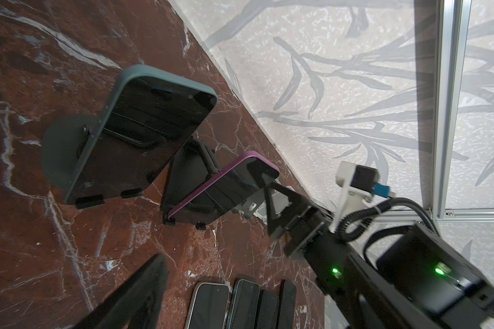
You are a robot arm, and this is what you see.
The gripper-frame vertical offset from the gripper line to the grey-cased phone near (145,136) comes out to three centimetres up.
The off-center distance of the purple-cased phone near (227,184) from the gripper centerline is three centimetres left.
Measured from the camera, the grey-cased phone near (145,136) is fifteen centimetres away.
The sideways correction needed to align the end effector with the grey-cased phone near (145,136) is eight centimetres left.
